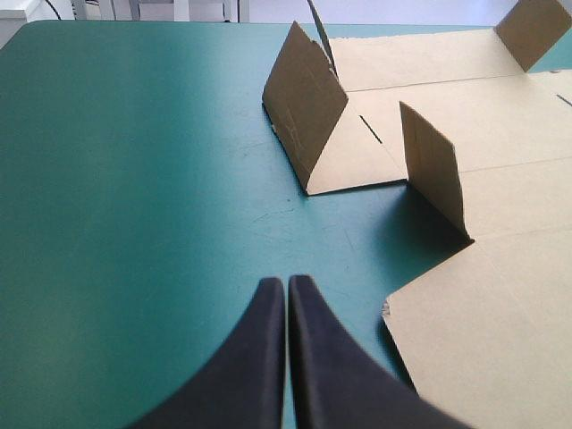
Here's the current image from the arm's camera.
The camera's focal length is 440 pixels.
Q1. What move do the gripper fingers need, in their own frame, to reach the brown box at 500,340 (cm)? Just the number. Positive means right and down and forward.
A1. 14.4, 12.4, 13.9

